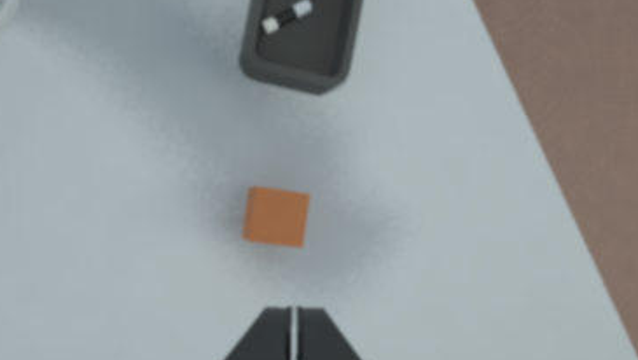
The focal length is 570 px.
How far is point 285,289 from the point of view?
1.577 feet

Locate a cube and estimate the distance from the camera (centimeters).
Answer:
[275, 217], 43.7 centimeters

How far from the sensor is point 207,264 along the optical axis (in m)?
0.46

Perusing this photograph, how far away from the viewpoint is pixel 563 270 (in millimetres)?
551

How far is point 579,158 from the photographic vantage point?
155.8cm

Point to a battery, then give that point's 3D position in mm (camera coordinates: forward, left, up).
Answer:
(285, 16), at (475, 28, 134)

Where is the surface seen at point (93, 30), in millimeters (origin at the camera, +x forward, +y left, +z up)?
(448, 179, 117)

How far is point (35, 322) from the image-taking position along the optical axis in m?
0.43

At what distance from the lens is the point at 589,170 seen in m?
1.56

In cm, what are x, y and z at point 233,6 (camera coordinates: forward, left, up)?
(47.8, 7.2, 14.4)

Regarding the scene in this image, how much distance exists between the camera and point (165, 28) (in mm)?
463

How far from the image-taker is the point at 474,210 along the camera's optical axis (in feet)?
1.74
